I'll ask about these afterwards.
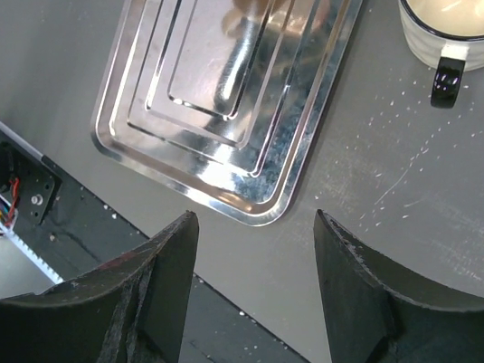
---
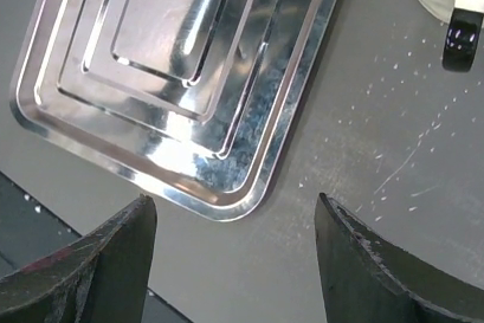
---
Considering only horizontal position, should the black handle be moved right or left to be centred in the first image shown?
left

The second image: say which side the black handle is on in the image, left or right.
right

